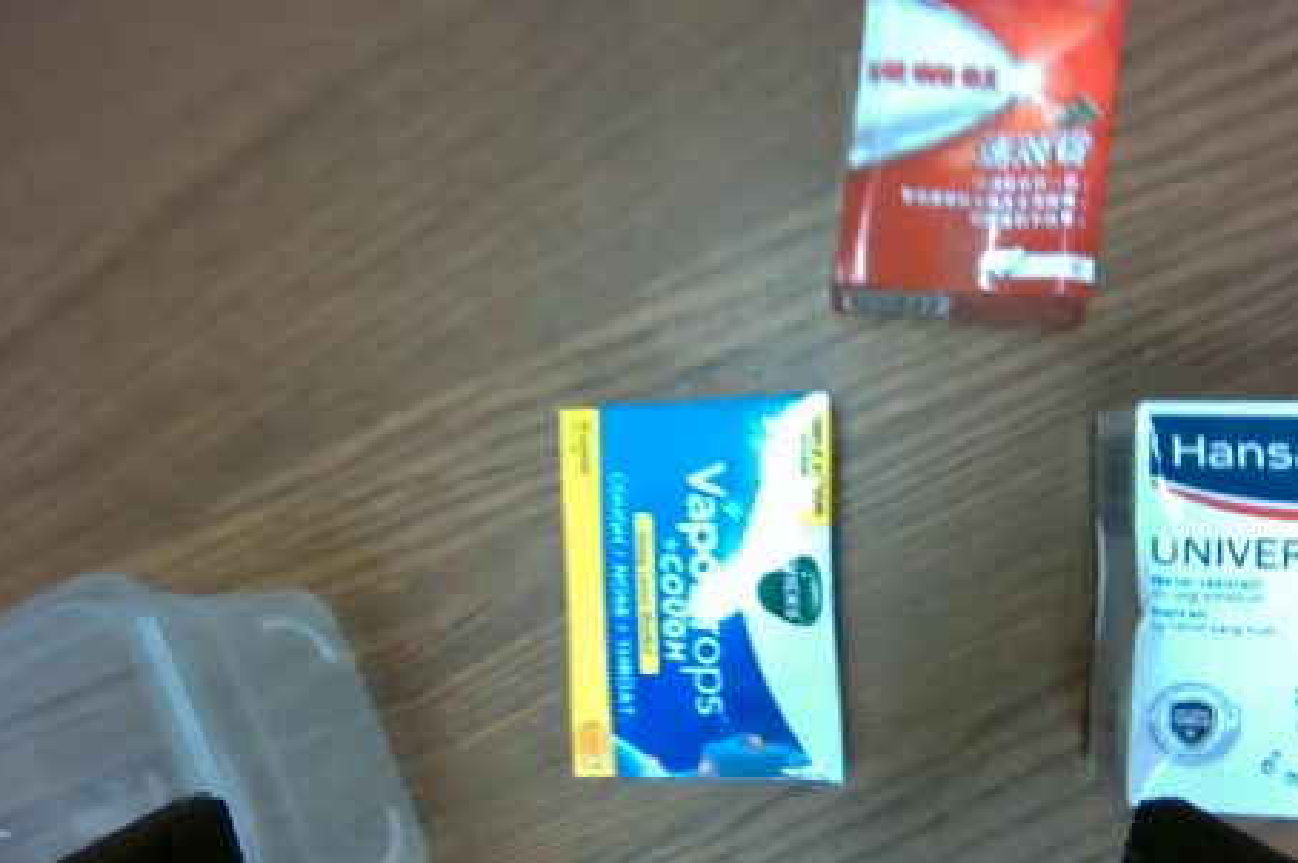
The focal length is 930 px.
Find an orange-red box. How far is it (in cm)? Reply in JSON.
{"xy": [990, 72], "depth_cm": 25.4}
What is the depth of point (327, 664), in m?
0.30
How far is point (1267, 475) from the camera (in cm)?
23.3
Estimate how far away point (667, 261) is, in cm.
30.2
